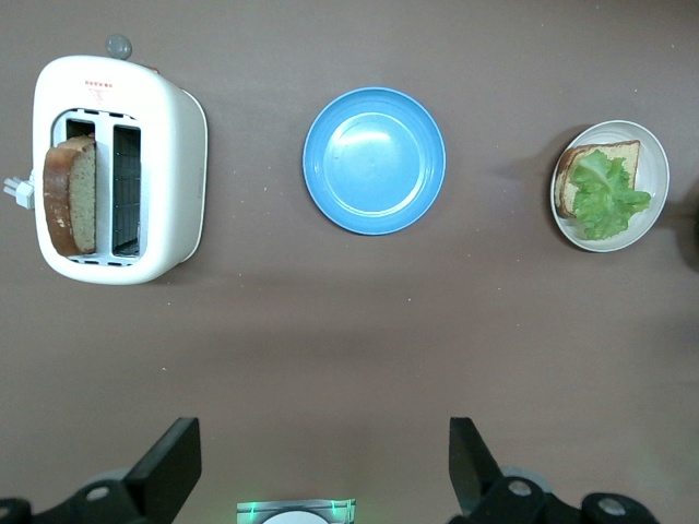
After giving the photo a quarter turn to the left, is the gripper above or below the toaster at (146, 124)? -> above
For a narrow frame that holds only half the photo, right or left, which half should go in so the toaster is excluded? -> right
